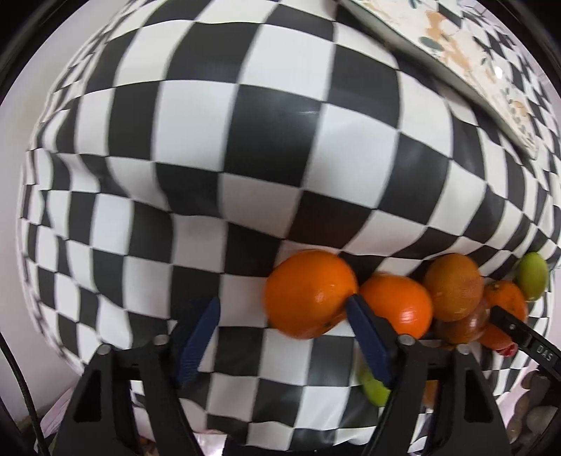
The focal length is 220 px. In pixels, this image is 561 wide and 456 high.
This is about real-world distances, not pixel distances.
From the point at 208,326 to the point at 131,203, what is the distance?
4.74 inches

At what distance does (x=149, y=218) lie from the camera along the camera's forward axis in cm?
14.2

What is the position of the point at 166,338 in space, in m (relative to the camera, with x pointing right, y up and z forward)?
(-0.047, -0.041, 0.072)

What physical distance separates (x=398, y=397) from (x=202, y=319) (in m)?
0.09

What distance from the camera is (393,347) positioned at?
0.07 metres

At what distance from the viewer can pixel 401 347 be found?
0.07 m

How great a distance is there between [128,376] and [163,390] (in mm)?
28

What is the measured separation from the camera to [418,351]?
6.6 cm

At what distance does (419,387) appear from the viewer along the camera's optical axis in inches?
1.89

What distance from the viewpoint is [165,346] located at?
6.7 cm

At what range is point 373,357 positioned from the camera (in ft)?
0.27

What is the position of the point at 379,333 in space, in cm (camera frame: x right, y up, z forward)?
(4.5, -4.4, 8.4)

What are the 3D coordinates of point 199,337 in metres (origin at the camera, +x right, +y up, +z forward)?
(-0.036, -0.044, 0.082)

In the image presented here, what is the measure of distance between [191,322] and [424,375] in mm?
96

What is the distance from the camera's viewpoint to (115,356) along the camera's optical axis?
2.33 inches

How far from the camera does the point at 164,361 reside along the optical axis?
0.06 meters
